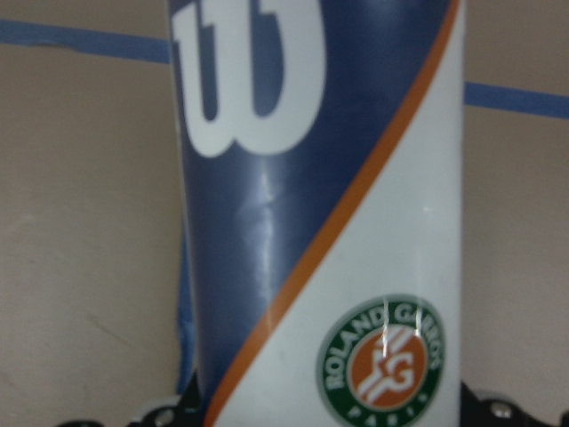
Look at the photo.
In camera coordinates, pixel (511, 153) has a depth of 189 mm.
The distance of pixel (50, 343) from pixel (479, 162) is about 219 mm.
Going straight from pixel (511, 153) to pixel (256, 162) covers 153 mm.
